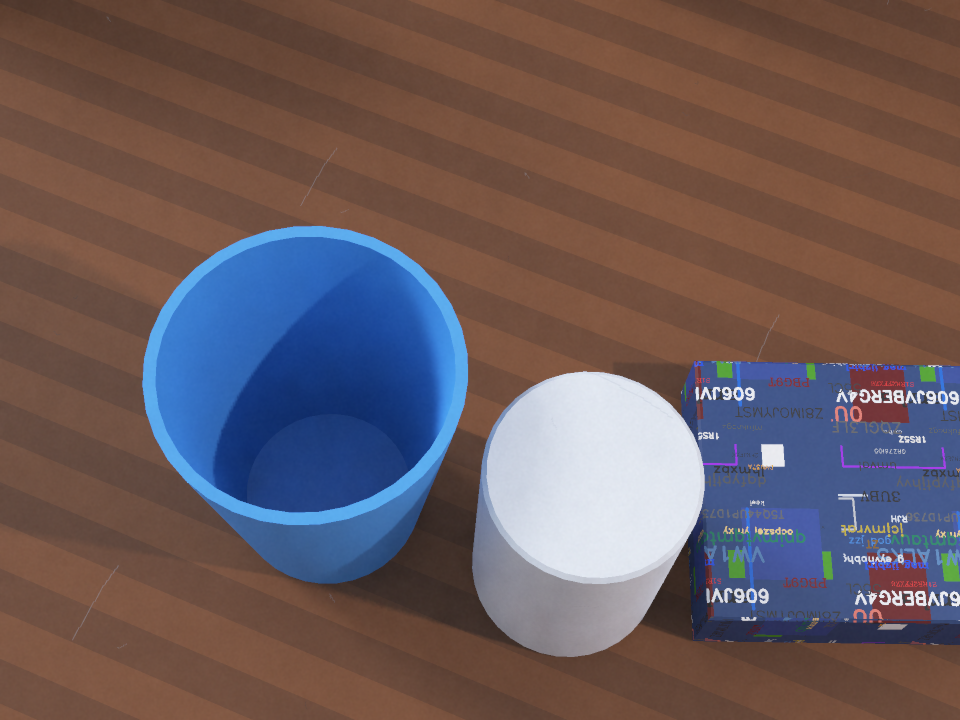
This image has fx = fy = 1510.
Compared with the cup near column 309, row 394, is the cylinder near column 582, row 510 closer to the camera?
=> Yes
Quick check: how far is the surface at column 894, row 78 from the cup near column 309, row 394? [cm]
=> 22.8
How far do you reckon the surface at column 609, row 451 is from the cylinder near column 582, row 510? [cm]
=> 1.7
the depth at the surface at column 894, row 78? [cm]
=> 51.2
